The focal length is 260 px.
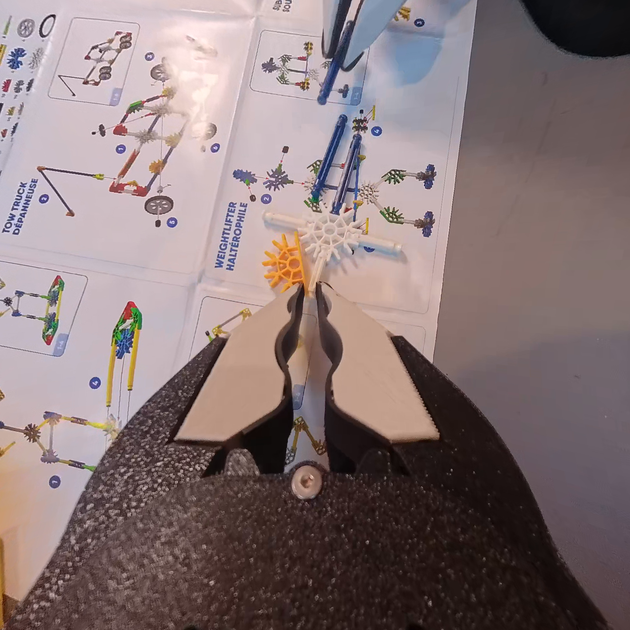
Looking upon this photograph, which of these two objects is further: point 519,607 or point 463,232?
point 463,232

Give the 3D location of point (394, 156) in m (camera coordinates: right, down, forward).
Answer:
(0.050, -0.101, 0.168)

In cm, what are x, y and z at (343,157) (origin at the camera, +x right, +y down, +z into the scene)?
(1.8, -10.1, 17.0)

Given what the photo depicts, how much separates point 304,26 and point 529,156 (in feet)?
0.565

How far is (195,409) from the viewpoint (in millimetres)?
70

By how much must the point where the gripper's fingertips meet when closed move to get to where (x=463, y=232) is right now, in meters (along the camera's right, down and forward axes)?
(0.089, -0.035, 0.006)

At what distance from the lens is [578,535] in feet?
0.441

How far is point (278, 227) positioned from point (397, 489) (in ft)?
0.492

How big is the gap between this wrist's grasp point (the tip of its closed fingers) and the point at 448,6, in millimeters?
215

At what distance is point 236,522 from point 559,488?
6.96 inches

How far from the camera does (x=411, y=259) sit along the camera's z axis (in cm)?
15.9

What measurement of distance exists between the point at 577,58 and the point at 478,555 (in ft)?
0.905

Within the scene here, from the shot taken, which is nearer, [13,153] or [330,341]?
[330,341]

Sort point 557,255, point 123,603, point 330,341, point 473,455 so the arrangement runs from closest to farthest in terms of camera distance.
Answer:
point 123,603 < point 473,455 < point 330,341 < point 557,255

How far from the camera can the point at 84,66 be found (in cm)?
18.5

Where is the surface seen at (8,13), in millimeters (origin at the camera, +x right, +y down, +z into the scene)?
(-222, -219, 192)

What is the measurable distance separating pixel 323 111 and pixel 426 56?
7.7 centimetres

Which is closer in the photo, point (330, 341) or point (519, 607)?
point (519, 607)

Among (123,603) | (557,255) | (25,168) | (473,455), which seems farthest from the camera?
(25,168)

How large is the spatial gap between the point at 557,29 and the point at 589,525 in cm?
28.8

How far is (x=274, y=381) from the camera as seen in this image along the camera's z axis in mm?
79

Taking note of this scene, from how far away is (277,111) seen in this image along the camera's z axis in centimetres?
17.5

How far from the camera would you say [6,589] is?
0.470 feet

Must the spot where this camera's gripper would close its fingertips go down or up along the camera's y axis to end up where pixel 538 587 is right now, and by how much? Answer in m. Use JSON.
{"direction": "down", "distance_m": 0.056}

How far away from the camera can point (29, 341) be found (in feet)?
0.530

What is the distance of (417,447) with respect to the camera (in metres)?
0.063

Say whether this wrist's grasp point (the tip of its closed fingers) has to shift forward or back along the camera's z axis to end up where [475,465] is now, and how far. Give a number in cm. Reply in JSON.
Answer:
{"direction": "back", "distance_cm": 9.4}
